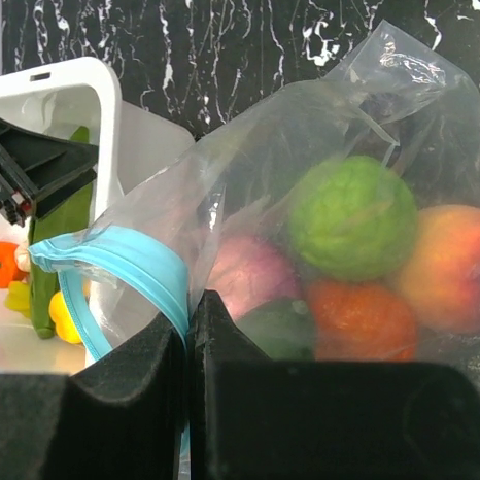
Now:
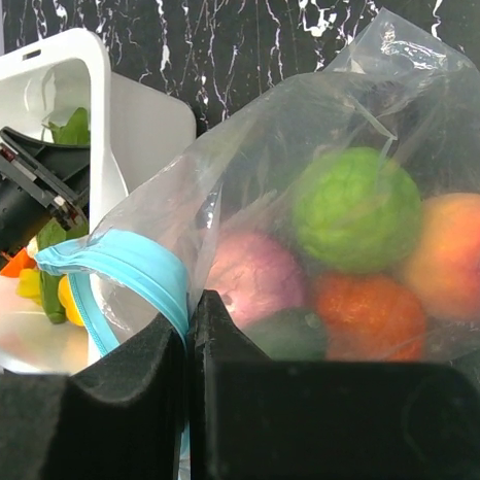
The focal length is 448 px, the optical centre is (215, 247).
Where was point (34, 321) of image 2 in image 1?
[21, 335]
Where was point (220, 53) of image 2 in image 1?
[224, 75]
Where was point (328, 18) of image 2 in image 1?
[331, 48]
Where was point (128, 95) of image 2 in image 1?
[135, 113]
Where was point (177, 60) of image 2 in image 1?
[180, 79]
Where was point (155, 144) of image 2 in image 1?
[158, 162]
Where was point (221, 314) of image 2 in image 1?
on the gripper
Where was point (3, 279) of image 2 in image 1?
out of view
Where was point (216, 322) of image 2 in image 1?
on the gripper
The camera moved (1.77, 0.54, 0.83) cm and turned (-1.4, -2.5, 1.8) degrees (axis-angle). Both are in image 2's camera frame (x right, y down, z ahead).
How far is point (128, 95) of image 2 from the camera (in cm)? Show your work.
Same point in image 1: (135, 113)
Lens distortion: small
Without the rotation = (135, 113) rotated by (1.4, 2.5, -1.8) degrees = (150, 104)
Disparity in x = 150 − 128 = 22 px
Pixels from centre = 150 − 215 = -65 px
Depth = (focal length × move right − pixels from centre × move ahead) ÷ disparity = (448 × 1.77 − (-65) × 0.83) ÷ 22 = (792.96 − (-53.95)) ÷ 22 = 846.91 ÷ 22 = 38.5 cm
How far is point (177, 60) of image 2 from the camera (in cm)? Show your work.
Same point in image 1: (180, 79)
Lens distortion: small
Without the rotation = (180, 79) rotated by (1.4, 2.5, -1.8) degrees = (194, 68)
Disparity in x = 194 − 177 = 17 px
Pixels from centre = 194 − 215 = -21 px
Depth = (focal length × move right − pixels from centre × move ahead) ÷ disparity = (448 × 1.77 − (-21) × 0.83) ÷ 17 = (792.96 − (-17.43)) ÷ 17 = 810.39 ÷ 17 = 47.7 cm
